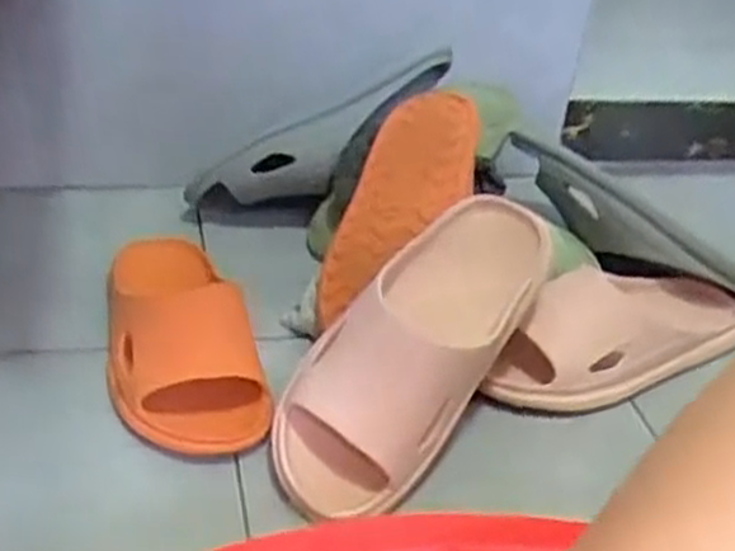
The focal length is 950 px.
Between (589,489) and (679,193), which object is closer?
(589,489)

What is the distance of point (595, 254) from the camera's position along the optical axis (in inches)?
32.07

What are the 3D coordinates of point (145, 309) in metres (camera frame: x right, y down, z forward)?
(-0.160, 0.024, 0.683)

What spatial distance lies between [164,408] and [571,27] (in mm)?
666

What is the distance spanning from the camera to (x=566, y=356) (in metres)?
0.703

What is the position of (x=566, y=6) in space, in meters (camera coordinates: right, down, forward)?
(0.215, -0.290, 1.031)

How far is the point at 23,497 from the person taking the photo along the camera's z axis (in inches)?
23.66

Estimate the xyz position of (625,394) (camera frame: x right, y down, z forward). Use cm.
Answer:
(19.6, 9.0, 72.7)

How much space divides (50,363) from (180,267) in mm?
142

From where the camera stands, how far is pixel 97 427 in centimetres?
64.9

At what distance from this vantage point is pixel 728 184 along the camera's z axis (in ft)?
3.618

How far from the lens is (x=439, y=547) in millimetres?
371

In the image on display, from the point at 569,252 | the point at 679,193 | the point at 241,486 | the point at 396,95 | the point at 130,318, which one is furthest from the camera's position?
the point at 679,193

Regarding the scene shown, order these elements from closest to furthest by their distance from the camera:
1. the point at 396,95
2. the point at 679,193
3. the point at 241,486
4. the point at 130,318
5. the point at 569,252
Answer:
the point at 241,486 < the point at 130,318 < the point at 569,252 < the point at 396,95 < the point at 679,193

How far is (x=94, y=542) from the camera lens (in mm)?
595

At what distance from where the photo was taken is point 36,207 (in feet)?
2.941

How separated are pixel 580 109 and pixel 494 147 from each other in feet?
0.971

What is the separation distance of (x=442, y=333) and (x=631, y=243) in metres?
0.274

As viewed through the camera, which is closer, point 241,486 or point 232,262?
point 241,486

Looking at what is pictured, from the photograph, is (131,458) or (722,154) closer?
(131,458)

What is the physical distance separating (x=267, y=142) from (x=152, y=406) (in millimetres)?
305

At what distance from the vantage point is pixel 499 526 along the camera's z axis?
0.382 m

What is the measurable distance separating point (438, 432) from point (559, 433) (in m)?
0.121
